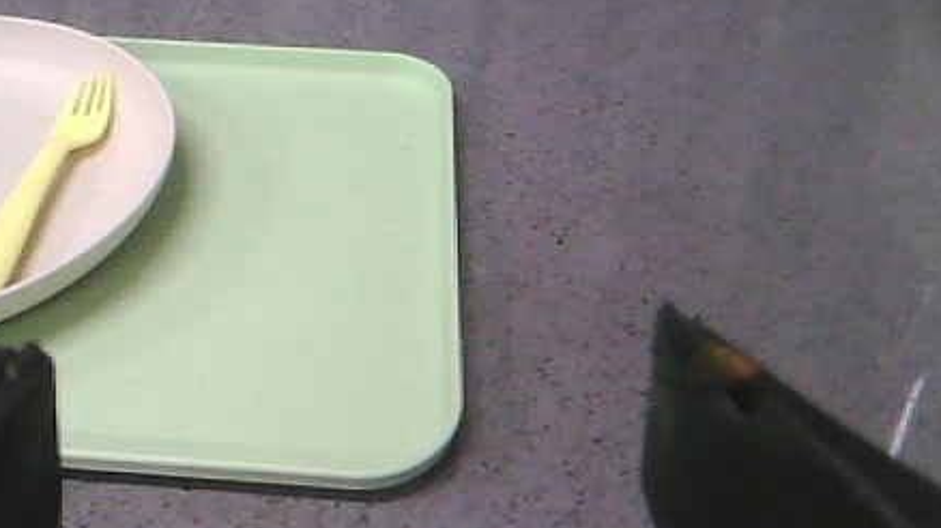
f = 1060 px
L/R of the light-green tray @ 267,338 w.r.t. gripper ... Left.
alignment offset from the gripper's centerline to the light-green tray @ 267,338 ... 1.0 in to the left / 5.4 in down.
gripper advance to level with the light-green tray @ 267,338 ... 9.3 in.
